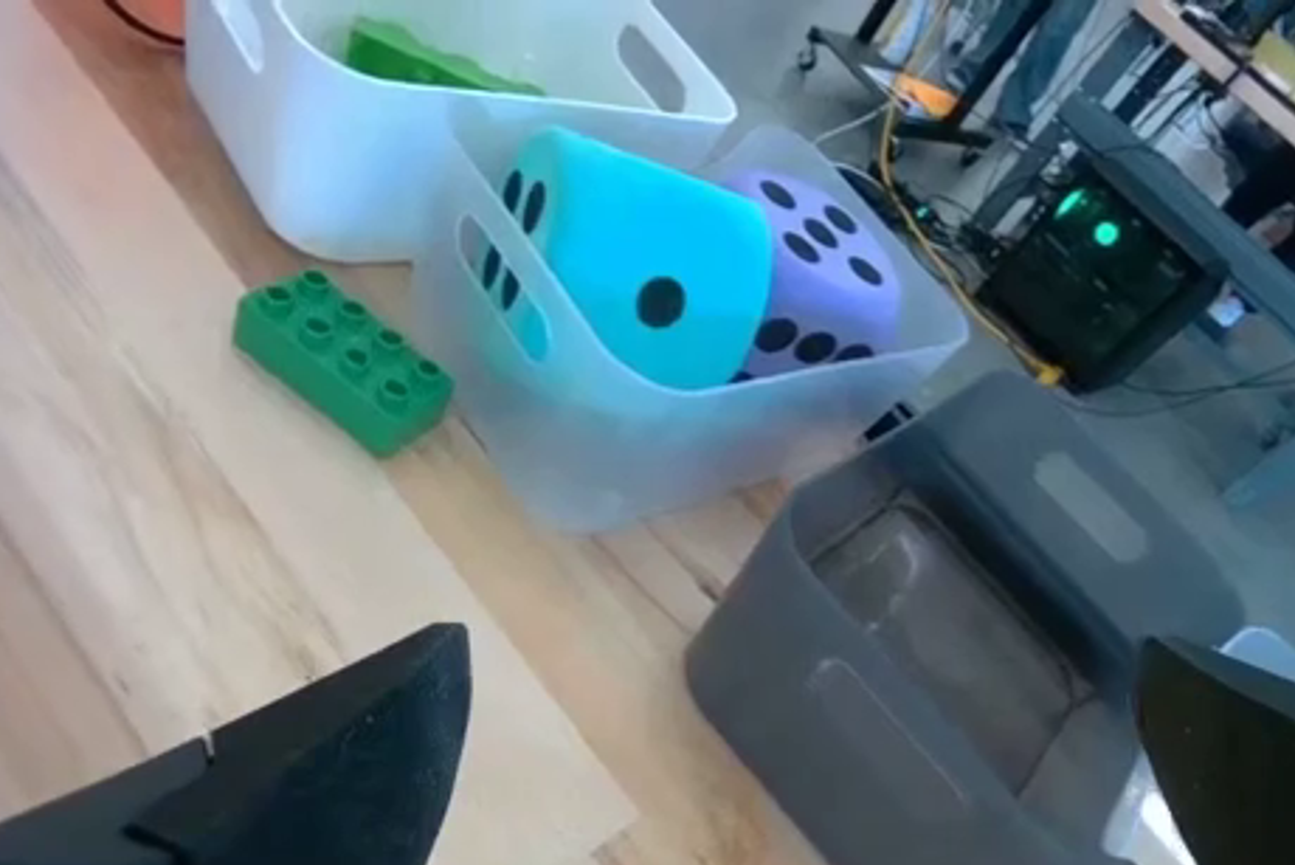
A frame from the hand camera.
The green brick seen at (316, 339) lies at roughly 289mm from the camera.
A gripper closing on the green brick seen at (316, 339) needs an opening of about 36mm.
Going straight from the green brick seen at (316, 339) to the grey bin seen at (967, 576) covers 284mm.
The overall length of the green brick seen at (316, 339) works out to 67mm.
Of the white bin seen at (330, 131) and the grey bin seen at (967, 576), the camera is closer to the white bin.
